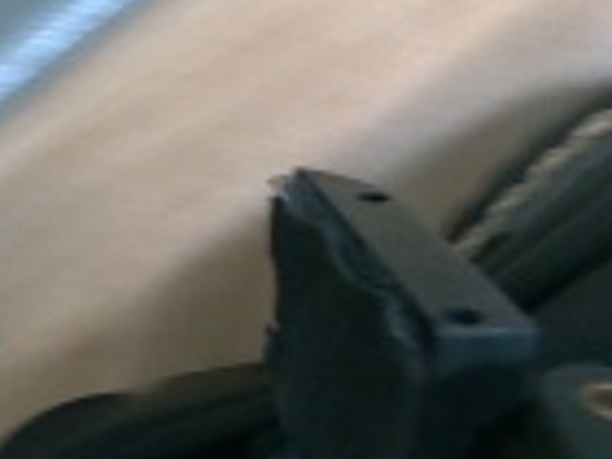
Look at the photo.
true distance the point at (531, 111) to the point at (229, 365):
6.8 centimetres.
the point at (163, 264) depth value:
15.7 centimetres.
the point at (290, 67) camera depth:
16.5 centimetres.
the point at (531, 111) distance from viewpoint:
17.7 centimetres.
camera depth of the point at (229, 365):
15.9 centimetres.
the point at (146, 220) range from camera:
15.6 centimetres.
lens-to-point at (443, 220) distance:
17.1 centimetres.
